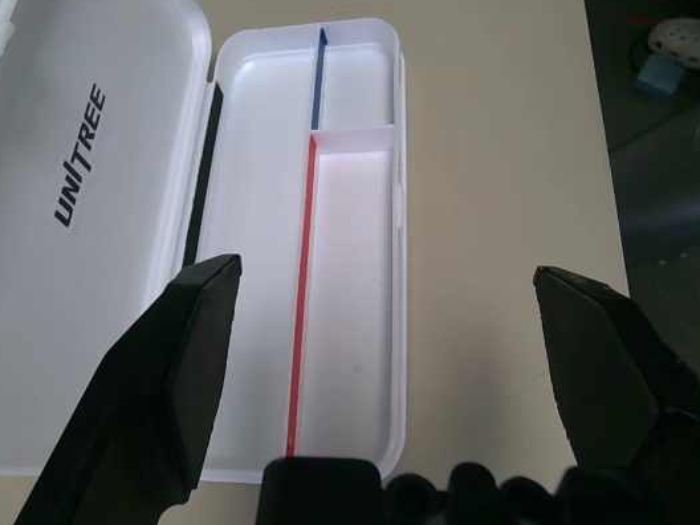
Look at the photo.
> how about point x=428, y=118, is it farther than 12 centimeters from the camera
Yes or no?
yes
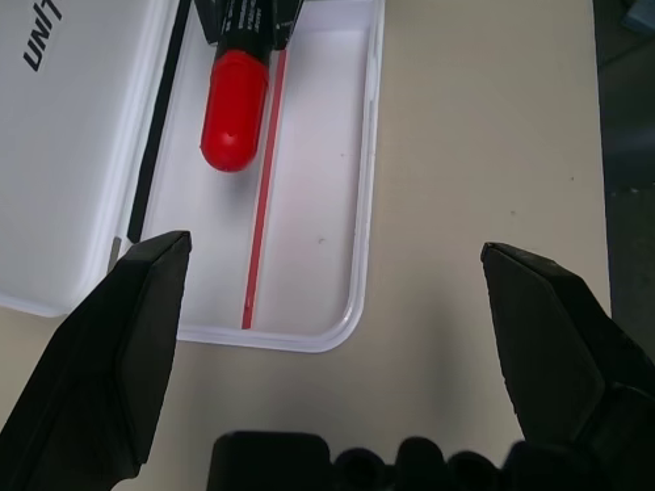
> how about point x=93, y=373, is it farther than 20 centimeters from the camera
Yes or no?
no
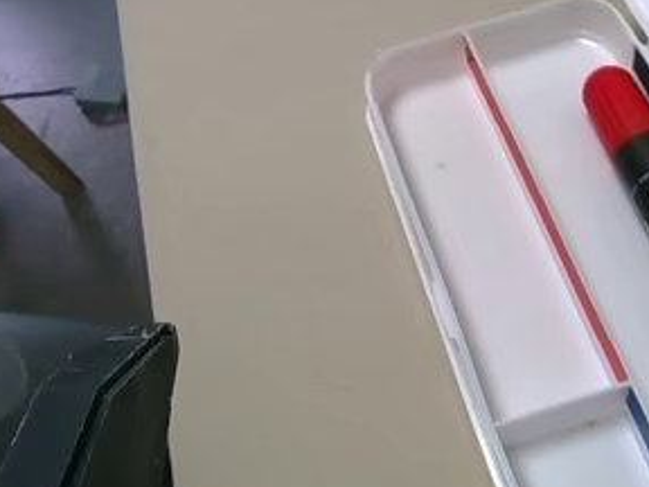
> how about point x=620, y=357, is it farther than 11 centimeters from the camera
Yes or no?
yes
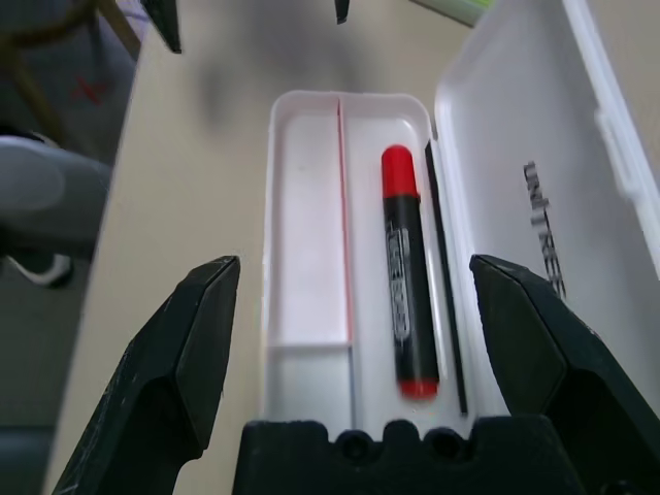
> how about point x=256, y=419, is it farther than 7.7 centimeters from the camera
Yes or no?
yes
